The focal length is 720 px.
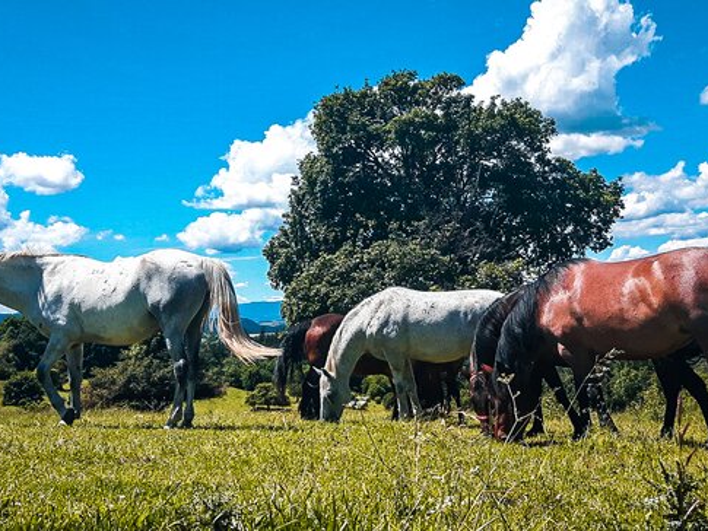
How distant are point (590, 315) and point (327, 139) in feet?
80.1

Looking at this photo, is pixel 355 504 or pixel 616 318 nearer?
pixel 355 504

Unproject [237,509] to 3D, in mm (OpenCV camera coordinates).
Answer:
(-477, 998, 2953)

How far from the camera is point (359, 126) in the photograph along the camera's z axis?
105 ft

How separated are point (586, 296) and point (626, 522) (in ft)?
17.9

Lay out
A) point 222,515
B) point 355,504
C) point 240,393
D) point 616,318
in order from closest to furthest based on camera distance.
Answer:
point 222,515, point 355,504, point 616,318, point 240,393

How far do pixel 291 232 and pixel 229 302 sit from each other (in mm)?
21889

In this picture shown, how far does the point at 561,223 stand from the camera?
103 feet

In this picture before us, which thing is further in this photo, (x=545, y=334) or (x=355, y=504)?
(x=545, y=334)

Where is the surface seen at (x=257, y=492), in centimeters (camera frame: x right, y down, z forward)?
(-55, 129, 412)

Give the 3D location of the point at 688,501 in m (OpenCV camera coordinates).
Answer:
(1.42, 1.00, 3.10)

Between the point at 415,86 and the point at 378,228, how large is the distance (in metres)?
7.14

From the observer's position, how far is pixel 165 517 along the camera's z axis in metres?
3.15

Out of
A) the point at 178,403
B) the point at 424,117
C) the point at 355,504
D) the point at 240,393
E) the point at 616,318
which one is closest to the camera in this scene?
the point at 355,504

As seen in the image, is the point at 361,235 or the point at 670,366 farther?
the point at 361,235

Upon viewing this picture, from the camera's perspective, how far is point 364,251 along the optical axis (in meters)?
27.8

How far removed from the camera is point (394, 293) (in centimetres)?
1284

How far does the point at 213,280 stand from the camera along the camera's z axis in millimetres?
10708

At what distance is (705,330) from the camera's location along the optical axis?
25.3 ft

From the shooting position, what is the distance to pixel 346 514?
3.31 metres

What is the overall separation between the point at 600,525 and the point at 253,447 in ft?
13.2

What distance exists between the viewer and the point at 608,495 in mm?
4495

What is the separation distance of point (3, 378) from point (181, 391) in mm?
48412
